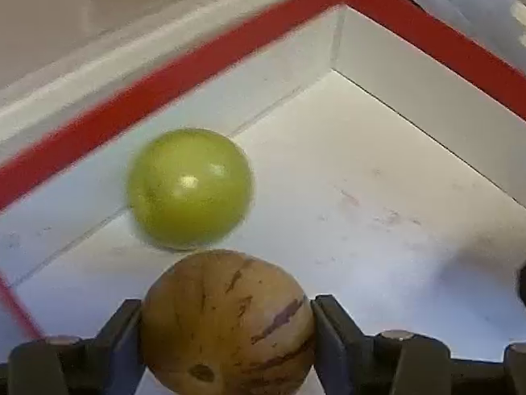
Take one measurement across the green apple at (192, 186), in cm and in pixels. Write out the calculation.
Real size ≈ 4.9 cm
Endpoints: (132, 212), (247, 164)
Size in the image = sqrt((247 - 132)^2 + (212 - 164)^2) = 125 px
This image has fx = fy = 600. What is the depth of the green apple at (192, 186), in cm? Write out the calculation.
Distance = focal length * real size / size in the image = 600 * 4.9 / 125 = 23.5 cm
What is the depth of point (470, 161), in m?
0.291
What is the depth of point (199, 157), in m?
0.232
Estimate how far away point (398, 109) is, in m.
0.313
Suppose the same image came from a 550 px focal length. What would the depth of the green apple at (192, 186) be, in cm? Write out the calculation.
Distance = focal length * real size / size in the image = 550 * 4.9 / 125 = 21.6 cm
